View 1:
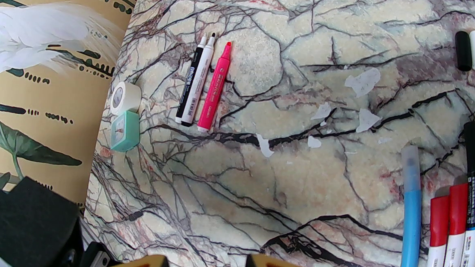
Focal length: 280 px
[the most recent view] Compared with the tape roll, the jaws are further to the right in the image.
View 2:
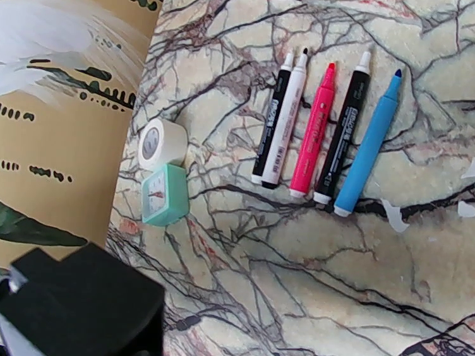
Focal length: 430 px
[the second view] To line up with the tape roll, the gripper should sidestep left.
